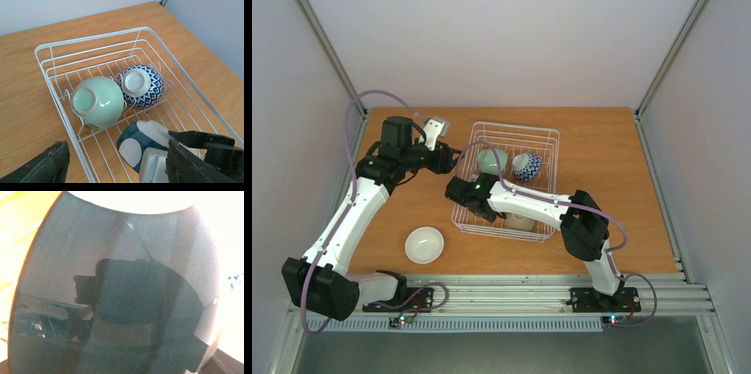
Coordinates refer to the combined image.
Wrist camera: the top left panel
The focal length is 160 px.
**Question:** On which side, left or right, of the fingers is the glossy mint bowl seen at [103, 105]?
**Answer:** left

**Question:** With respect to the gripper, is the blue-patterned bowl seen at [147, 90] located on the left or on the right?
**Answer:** right

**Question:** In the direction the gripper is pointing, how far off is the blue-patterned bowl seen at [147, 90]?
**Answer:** 25.3 centimetres

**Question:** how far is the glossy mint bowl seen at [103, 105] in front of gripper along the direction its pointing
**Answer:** 18.7 centimetres

